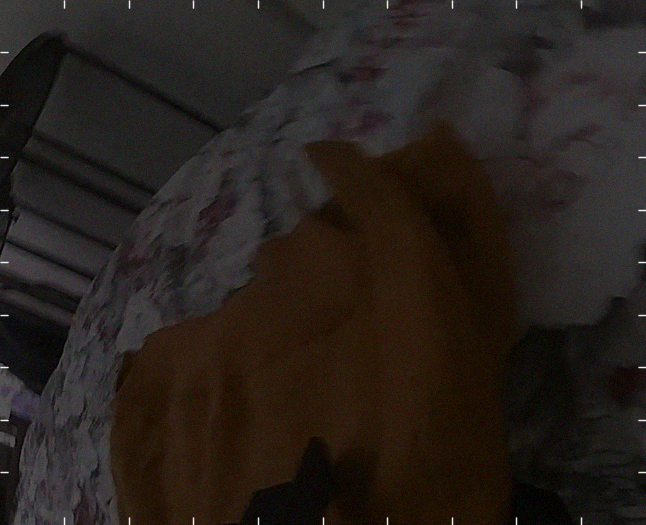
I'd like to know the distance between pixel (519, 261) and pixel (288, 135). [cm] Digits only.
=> 16.8
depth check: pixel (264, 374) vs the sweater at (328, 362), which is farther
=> pixel (264, 374)
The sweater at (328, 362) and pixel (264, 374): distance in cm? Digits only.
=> 4.0
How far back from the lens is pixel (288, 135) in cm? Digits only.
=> 26.0
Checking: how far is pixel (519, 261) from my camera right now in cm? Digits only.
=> 13.0
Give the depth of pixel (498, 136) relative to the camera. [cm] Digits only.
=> 15.2
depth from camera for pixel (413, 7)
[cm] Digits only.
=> 19.2
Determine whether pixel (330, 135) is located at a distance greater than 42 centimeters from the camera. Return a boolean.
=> False
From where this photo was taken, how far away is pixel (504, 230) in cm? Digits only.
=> 12.5
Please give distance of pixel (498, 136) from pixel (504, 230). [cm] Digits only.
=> 4.5
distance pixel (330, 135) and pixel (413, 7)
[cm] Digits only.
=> 7.5
